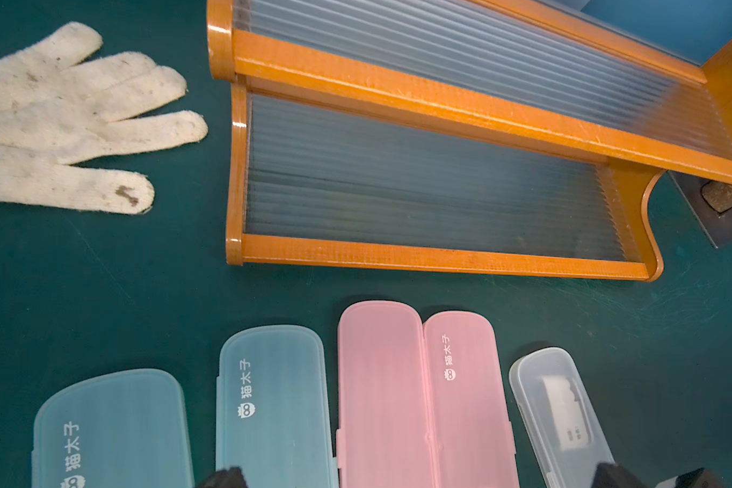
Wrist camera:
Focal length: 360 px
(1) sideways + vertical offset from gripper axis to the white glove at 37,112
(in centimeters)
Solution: It's 28.9 centimeters left and 6.3 centimeters up in the gripper's frame.
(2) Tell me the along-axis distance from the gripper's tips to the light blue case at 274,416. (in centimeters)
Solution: 12.0 centimeters or so.
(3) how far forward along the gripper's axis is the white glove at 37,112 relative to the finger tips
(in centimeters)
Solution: 23.1 centimeters ahead.
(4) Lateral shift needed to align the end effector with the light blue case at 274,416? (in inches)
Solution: 4.0 inches left, approximately.
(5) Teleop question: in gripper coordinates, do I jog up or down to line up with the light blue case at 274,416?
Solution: Move the gripper down.
